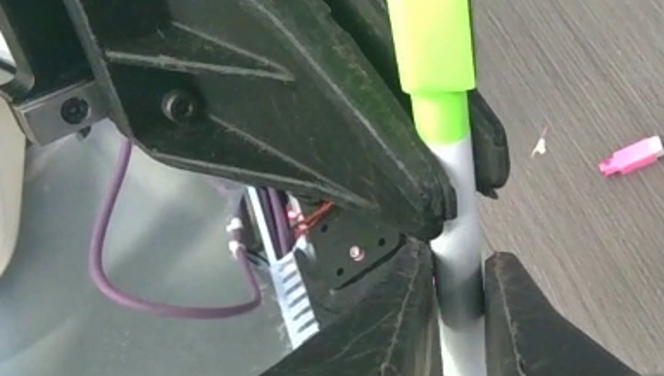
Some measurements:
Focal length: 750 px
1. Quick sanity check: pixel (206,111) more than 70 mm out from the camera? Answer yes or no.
yes
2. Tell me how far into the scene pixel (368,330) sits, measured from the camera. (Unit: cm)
10.1 cm
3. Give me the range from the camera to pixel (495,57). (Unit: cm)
54.2 cm
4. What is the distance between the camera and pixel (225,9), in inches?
5.7 in
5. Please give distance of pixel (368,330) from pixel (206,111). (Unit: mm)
85 mm
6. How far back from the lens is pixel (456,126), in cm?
11.9 cm
